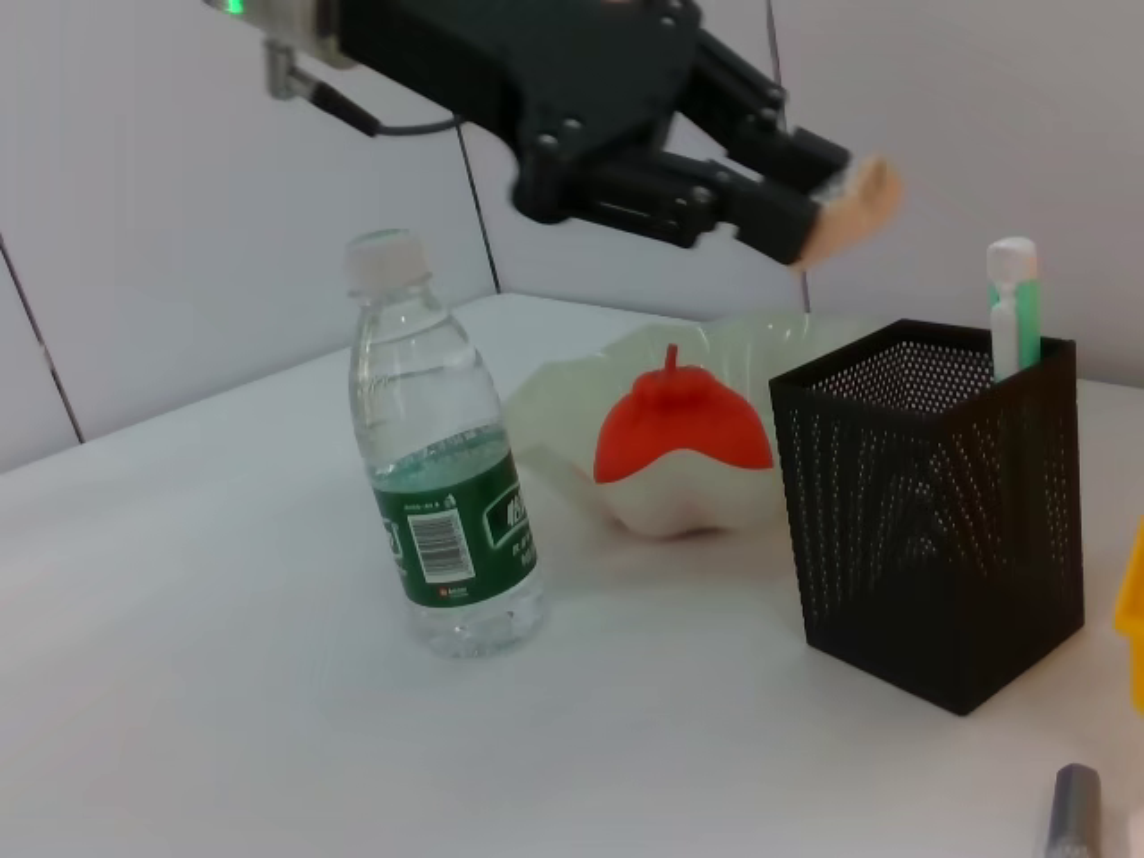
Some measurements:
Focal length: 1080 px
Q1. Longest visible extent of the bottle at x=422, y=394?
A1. It comes to about 178 millimeters.

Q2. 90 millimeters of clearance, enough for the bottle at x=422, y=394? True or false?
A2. true

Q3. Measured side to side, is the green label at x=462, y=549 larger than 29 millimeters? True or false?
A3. true

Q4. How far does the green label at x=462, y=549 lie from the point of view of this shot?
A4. Close to 434 millimeters.

